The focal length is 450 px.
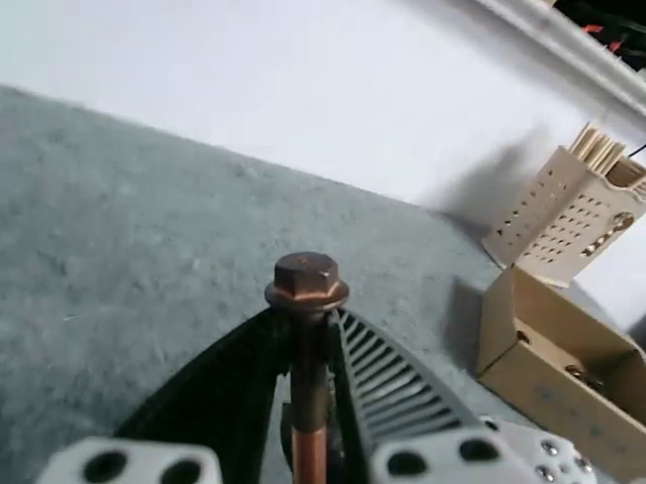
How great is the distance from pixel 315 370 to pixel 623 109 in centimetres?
63.4

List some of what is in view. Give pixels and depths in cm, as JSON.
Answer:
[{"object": "perforated beige holder", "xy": [562, 212], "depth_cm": 52.4}, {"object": "copper bolt", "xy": [305, 344], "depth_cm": 11.9}]

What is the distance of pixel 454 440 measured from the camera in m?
0.076

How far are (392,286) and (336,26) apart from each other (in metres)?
0.249

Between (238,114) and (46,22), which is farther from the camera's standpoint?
(238,114)

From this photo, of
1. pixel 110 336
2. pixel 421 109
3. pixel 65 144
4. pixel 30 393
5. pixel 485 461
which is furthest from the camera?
pixel 421 109

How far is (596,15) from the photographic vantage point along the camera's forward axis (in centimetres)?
51.7

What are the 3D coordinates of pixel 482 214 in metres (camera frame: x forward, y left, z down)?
(0.664, -0.235, -0.040)

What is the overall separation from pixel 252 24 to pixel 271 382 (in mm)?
381

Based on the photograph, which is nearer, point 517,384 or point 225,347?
point 225,347

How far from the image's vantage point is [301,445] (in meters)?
0.130

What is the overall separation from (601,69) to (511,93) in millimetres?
94

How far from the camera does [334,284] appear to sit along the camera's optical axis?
120mm

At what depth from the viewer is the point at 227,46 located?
411 mm

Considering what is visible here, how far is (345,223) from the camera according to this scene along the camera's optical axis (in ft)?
1.561

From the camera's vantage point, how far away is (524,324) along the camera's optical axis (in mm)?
497

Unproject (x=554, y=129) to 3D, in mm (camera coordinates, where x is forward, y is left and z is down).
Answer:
(593, -302, -146)

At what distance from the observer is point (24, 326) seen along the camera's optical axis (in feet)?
0.734
